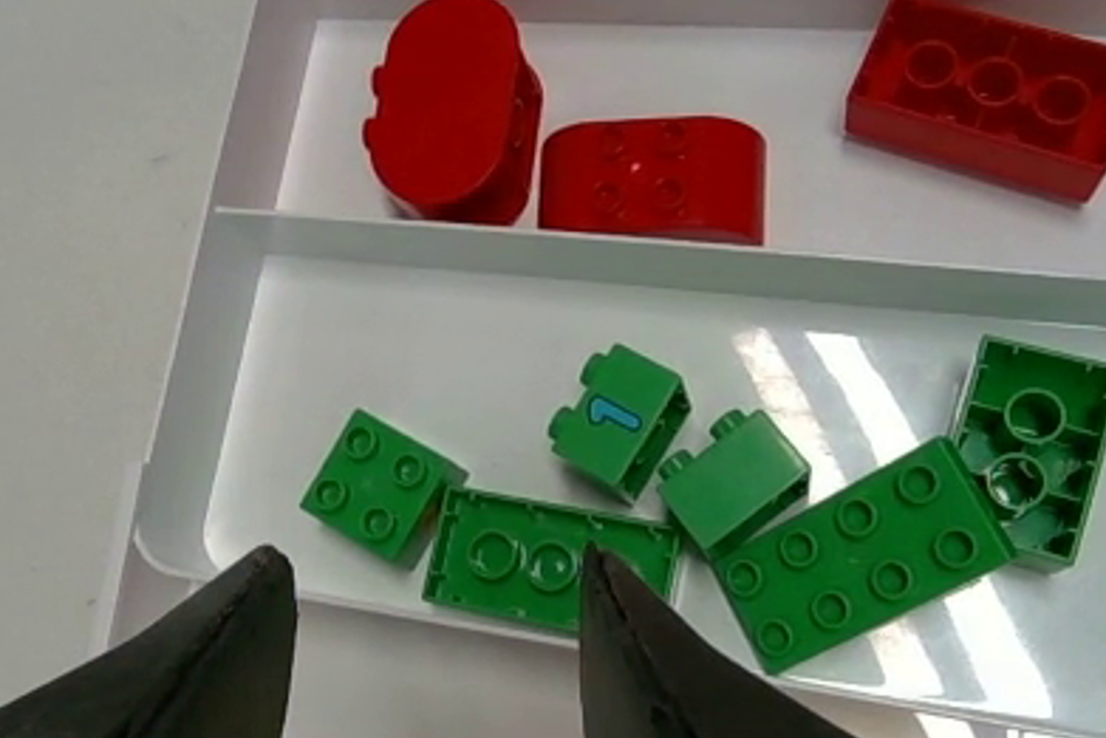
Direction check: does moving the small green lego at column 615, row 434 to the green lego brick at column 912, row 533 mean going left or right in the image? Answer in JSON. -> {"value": "right"}
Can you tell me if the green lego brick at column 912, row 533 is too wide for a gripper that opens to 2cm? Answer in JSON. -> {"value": true}
